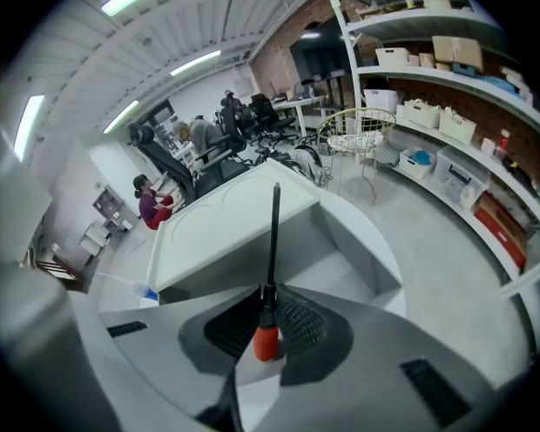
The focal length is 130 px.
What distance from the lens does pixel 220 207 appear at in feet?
0.630

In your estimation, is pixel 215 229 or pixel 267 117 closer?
pixel 215 229

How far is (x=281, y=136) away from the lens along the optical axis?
2303 millimetres

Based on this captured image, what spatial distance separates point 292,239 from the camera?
185 millimetres

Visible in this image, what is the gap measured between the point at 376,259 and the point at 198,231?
0.693 feet

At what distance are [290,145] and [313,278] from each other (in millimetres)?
2555

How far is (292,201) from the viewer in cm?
15.2

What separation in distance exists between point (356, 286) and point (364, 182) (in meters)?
1.327

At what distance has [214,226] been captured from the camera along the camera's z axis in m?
0.168

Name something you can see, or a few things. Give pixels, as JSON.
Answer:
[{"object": "blue cap", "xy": [146, 293]}]

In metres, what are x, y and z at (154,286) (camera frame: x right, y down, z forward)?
(-0.147, 0.088, 0.123)

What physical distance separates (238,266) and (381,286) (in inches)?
6.50

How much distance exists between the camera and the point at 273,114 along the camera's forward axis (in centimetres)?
218.7

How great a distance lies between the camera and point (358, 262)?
0.403ft

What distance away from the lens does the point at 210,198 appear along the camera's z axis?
223mm

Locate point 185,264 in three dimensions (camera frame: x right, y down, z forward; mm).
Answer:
(-101, 57, 136)

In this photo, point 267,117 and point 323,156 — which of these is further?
point 267,117

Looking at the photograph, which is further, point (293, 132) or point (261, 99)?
point (293, 132)
